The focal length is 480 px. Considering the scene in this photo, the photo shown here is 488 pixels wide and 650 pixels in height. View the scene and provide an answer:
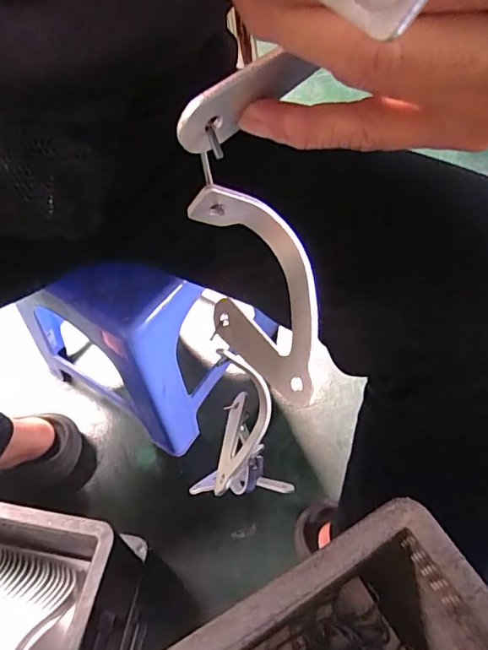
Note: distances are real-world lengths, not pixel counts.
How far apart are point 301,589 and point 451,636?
0.10 metres

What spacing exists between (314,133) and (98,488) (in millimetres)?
600

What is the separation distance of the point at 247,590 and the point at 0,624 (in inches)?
10.07

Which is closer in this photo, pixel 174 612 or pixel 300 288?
pixel 300 288

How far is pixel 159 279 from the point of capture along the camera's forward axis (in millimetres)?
484

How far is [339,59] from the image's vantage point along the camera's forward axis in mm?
108

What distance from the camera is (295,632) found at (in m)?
0.31

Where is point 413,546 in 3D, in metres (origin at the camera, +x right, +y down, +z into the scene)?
(0.087, 0.114, 0.246)

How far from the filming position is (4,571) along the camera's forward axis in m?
0.46

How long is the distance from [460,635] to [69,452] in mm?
519

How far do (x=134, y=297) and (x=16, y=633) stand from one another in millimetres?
311

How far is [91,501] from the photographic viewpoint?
0.62 m

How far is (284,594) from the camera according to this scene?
227 mm

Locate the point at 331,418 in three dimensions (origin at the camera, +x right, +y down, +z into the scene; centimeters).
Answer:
(12.1, 13.0, 66.7)

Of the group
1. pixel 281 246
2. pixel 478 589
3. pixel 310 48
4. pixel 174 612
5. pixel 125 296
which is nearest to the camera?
pixel 310 48

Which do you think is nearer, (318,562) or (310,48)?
(310,48)

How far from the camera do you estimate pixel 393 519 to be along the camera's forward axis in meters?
0.24

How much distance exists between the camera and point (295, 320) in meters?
0.20

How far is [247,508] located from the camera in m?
0.60

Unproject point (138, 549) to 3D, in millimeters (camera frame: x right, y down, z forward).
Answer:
(-105, 224, 478)

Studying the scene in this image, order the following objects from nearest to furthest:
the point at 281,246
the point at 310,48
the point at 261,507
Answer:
1. the point at 310,48
2. the point at 281,246
3. the point at 261,507

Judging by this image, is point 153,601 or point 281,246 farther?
point 153,601

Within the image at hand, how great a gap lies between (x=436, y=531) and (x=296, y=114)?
0.688 feet
